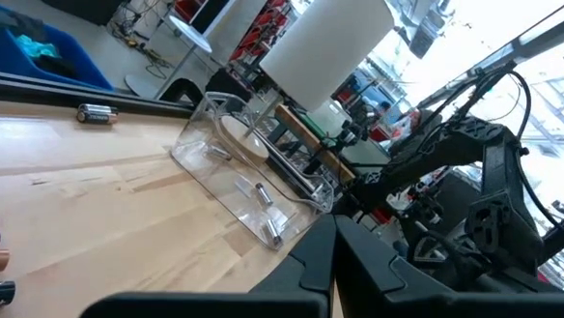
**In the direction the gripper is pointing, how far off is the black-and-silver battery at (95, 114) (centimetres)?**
The black-and-silver battery at (95, 114) is 28.9 centimetres ahead.

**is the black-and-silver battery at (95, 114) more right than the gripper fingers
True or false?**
false

